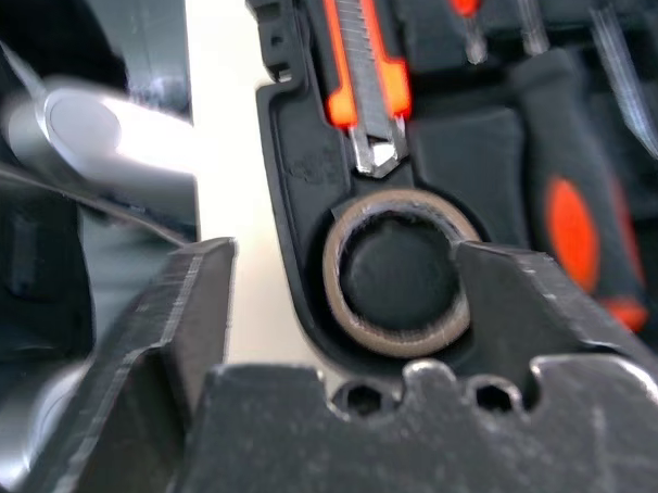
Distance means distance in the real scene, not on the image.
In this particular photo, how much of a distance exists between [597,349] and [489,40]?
127 mm

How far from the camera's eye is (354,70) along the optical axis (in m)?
0.159

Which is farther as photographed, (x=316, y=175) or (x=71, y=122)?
(x=71, y=122)

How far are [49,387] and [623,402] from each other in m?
0.343

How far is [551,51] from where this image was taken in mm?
145

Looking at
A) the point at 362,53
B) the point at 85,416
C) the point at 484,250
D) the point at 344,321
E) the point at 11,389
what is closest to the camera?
the point at 85,416

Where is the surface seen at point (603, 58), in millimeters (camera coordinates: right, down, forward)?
(93, -64, 145)

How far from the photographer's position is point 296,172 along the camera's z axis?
15.2 cm

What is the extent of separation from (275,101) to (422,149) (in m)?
0.058

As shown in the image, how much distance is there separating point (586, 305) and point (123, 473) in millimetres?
74

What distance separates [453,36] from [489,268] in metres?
0.103

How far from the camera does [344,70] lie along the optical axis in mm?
159

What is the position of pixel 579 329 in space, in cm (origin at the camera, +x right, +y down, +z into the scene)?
(3.7, 1.2, 6.4)

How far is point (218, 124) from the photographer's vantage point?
0.574 ft

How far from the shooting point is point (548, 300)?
0.069m

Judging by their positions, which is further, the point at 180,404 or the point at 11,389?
the point at 11,389

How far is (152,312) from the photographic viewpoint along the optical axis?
0.215ft

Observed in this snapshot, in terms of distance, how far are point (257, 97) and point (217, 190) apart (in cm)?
3.9

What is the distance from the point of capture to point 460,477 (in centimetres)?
4.7

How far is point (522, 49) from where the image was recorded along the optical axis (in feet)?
0.494

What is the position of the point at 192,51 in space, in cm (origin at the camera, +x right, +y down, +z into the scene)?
(-6.1, -8.7, 18.8)

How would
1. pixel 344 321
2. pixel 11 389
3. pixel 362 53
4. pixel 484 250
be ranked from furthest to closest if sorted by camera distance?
pixel 11 389, pixel 362 53, pixel 344 321, pixel 484 250
